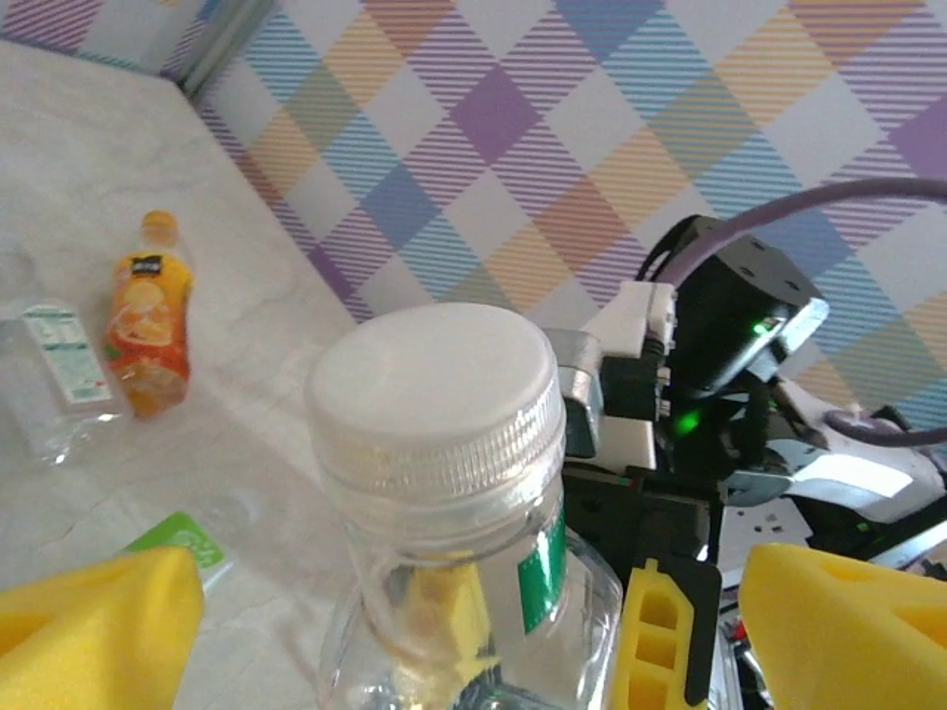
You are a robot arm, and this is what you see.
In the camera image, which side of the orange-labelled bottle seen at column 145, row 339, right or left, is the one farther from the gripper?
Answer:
left
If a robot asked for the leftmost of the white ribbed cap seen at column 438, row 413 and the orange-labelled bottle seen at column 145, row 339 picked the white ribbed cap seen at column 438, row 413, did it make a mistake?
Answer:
yes
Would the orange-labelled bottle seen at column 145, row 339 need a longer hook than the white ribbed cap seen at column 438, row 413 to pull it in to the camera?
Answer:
yes
